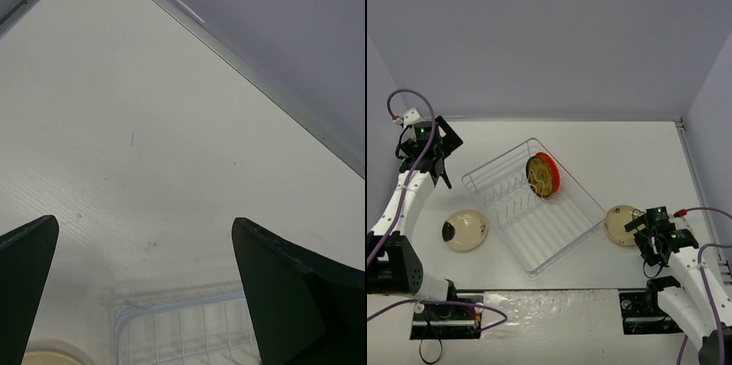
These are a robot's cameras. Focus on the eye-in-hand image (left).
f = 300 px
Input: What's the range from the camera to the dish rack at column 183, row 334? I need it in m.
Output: About 0.35 metres
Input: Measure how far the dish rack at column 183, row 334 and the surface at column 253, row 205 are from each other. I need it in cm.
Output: About 19 centimetres
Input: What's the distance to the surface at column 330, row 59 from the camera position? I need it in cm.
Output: About 41 centimetres
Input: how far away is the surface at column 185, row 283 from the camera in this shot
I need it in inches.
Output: About 14 inches
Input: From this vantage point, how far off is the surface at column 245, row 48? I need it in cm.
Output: About 46 centimetres
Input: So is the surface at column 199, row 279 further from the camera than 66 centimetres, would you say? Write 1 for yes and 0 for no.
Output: 0
